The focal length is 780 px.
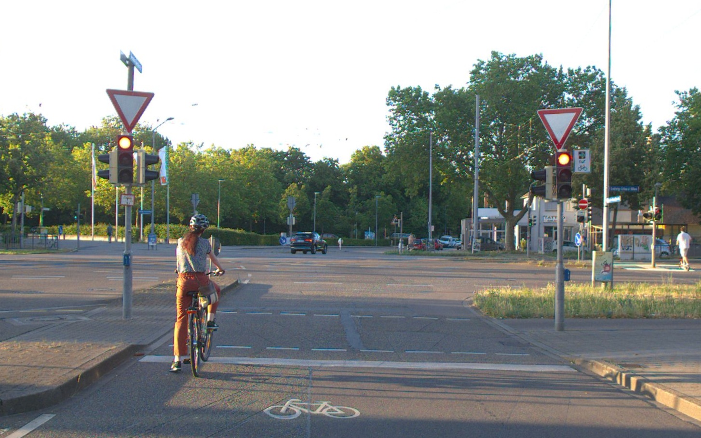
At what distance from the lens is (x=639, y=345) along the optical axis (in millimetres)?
11782

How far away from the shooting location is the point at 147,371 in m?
8.99

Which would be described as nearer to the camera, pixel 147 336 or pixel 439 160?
pixel 147 336

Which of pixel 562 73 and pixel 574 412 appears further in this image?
pixel 562 73

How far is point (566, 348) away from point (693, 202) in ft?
186

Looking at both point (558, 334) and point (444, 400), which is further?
point (558, 334)

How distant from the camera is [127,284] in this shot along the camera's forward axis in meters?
23.3

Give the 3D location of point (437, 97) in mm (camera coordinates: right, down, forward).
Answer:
(7549, -10052, 67706)

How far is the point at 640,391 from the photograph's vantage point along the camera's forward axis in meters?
8.46

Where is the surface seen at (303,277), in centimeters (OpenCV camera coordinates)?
(-164, 196, 2713)

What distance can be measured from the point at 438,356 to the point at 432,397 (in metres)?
2.94

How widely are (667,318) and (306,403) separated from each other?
1101 cm

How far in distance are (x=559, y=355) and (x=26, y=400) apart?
7424 mm

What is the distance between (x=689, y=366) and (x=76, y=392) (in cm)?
705

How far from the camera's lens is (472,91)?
65.2 metres

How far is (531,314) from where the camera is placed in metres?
16.5

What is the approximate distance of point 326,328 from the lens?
13.7m

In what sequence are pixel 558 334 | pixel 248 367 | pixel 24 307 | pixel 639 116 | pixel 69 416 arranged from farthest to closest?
pixel 639 116
pixel 24 307
pixel 558 334
pixel 248 367
pixel 69 416

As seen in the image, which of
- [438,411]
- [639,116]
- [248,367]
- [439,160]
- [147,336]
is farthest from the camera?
[439,160]

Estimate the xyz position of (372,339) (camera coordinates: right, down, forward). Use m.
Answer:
(0.35, 1.85, 12.47)

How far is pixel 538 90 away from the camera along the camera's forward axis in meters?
64.8

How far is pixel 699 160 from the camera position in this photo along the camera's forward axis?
62.2 m

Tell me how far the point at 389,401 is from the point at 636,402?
2.50 m
